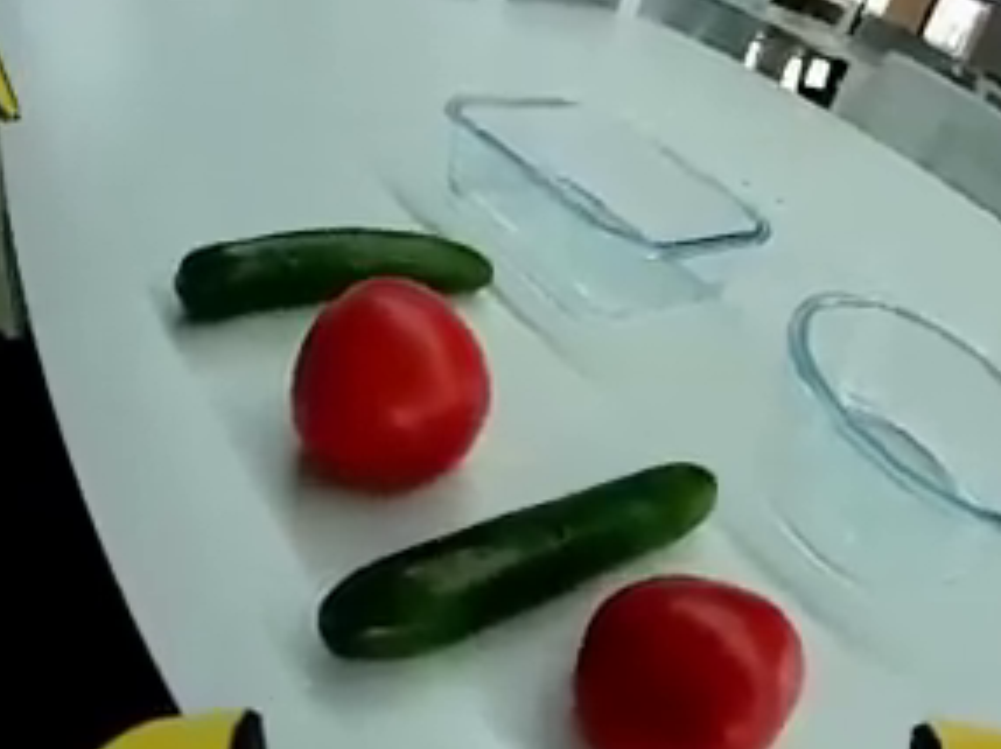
1. I'm about to grab the cucumber at pixel (446, 589). How wide is it? Tell me briefly.
About 2.9 centimeters, judging by the image.
2. Could a parallel gripper set to 14 centimeters close around the tomato at pixel (390, 372)? (Y/N)
Y.
3. Give me the direct distance from the cucumber at pixel (446, 589) to the tomato at pixel (390, 372). Tell me briefly.
I get 7.2 centimeters.
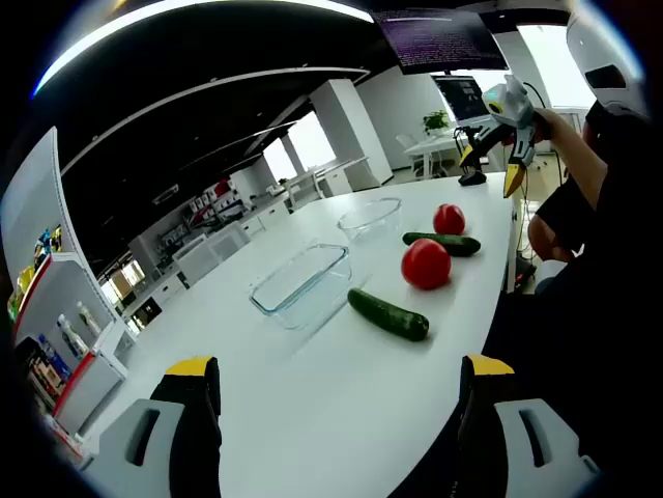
4. Give me the direct distance from the cucumber at pixel (392, 319) to the tomato at pixel (427, 259). Tell me briefly.
I get 9.4 centimeters.
